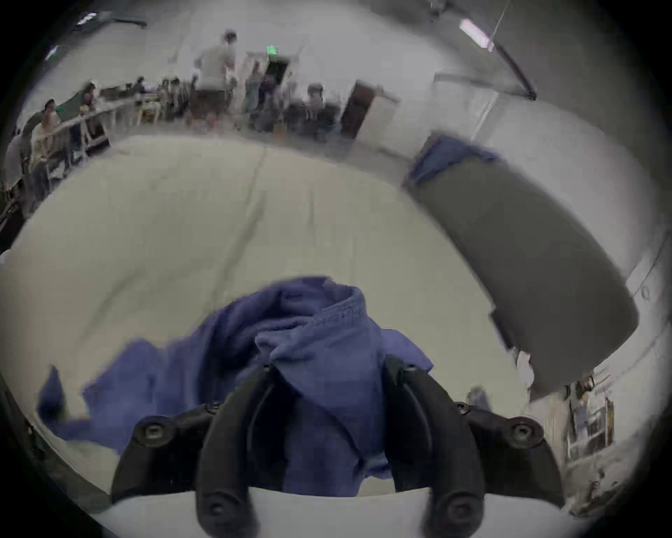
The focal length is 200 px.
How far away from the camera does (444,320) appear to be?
1.599 ft

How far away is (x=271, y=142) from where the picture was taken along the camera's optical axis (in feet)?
8.873

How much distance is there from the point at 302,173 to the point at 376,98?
22.630ft

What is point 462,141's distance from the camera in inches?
31.33

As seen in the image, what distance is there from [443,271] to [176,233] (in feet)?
2.702

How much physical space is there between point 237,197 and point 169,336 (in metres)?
0.433

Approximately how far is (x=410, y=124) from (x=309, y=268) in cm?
792.0

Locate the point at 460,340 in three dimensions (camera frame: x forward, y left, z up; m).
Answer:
(0.456, -0.340, -0.193)

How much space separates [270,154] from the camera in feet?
2.851

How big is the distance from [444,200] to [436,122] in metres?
7.619

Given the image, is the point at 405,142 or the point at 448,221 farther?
the point at 405,142

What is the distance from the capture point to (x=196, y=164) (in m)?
0.575

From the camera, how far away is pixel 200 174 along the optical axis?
1.769 feet

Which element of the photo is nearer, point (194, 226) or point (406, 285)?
point (194, 226)

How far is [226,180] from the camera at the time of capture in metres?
0.566

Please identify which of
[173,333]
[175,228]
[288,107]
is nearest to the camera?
[173,333]

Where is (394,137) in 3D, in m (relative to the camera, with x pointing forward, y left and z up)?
(6.079, -2.121, 4.834)

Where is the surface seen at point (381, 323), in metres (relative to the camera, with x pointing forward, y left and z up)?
(0.405, -0.095, -0.115)

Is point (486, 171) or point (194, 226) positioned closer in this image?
point (194, 226)

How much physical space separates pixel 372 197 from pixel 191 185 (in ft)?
2.523

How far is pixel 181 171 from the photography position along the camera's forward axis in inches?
20.13

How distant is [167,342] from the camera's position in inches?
8.59

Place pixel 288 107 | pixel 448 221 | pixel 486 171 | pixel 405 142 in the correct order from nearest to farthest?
pixel 486 171, pixel 448 221, pixel 288 107, pixel 405 142
